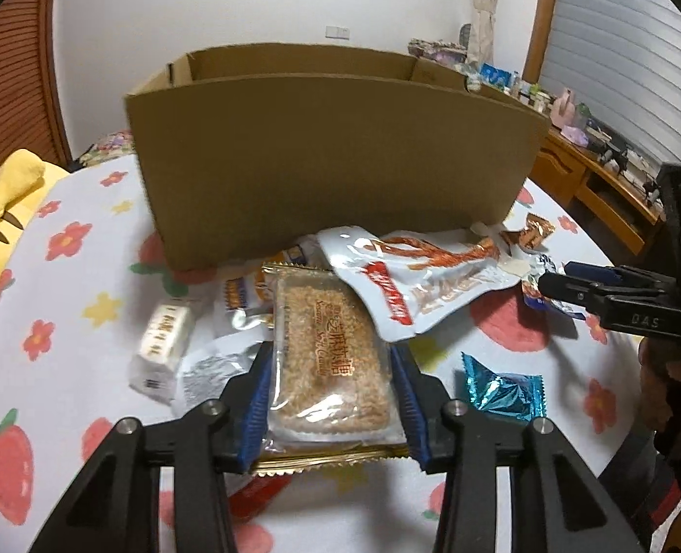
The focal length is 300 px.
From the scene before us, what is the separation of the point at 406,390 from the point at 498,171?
0.202 metres

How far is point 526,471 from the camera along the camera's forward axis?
0.173 ft

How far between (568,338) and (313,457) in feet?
0.703

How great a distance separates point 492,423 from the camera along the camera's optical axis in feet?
0.227

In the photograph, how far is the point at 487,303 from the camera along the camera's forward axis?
19.9 cm

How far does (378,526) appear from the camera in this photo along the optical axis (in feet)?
0.327

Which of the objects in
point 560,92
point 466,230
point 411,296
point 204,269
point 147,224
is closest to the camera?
point 411,296

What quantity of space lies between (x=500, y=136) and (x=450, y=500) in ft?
0.725

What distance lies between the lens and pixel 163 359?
129mm

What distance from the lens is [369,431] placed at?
3.66 inches

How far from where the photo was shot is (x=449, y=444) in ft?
0.210

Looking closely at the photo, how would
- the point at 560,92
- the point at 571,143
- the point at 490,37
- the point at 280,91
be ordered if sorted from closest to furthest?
the point at 280,91 < the point at 571,143 < the point at 560,92 < the point at 490,37

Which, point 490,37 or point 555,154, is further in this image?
point 490,37

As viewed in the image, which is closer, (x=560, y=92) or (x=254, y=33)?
(x=560, y=92)

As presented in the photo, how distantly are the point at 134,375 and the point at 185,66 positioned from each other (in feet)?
0.950

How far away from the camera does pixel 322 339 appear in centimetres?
11.5

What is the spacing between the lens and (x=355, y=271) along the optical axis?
0.146m

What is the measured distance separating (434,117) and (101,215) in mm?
295

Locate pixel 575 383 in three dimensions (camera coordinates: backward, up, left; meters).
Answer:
(-0.157, -0.078, -0.171)

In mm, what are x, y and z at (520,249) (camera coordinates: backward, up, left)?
(-246, 25, -169)

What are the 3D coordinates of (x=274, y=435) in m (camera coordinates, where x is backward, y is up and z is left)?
(-0.085, -0.052, 0.021)

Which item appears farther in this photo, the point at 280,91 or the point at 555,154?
the point at 555,154
